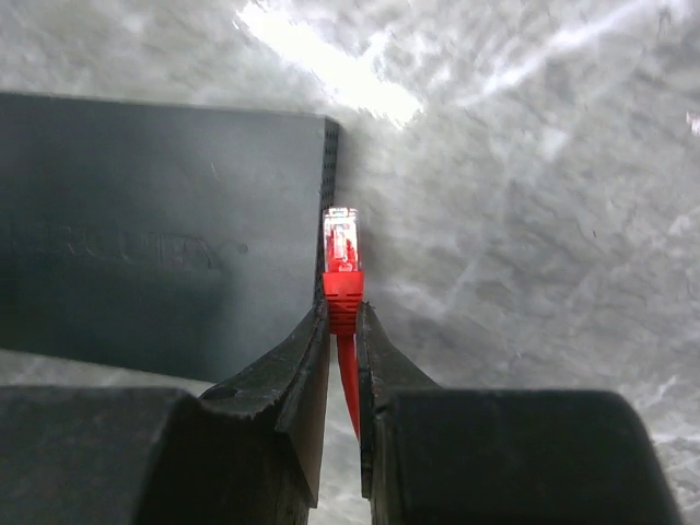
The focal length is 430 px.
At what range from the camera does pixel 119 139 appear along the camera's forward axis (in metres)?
0.143

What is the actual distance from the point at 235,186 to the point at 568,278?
0.408 ft

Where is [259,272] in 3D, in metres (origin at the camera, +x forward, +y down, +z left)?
(0.148, 0.004, 0.034)

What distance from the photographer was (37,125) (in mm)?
146

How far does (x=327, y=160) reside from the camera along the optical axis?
0.144 meters

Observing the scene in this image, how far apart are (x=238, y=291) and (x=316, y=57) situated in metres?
0.088

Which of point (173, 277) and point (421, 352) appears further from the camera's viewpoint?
point (421, 352)

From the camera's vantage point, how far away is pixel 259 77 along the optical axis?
0.158m

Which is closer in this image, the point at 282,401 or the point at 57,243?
the point at 282,401

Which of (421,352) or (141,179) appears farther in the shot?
(421,352)

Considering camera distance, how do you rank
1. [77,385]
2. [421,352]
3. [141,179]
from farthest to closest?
[77,385] → [421,352] → [141,179]

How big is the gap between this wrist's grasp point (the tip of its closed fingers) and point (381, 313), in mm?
28

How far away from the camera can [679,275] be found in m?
0.155

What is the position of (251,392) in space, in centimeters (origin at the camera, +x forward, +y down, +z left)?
(7.5, 2.3, 1.9)

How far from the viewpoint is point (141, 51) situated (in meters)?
0.161

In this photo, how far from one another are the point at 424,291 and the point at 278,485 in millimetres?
113

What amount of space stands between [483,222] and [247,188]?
8.5cm

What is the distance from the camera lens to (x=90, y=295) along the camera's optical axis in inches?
6.27

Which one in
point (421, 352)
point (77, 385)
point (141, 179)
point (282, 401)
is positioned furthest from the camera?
point (77, 385)

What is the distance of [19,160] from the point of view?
0.149 meters

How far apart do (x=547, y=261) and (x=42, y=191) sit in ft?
0.606

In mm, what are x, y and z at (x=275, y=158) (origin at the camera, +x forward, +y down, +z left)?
(139, -33, 27)

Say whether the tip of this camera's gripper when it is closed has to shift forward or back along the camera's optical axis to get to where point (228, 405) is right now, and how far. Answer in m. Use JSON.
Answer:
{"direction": "back", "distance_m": 0.109}

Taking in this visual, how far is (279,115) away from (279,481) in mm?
108

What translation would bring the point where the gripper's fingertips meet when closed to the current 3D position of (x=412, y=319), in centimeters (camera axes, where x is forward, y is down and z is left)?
(2.3, 0.5, -2.7)

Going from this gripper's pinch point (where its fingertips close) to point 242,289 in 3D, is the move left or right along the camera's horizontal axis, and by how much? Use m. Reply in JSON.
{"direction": "left", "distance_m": 0.035}

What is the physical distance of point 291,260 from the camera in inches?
5.73
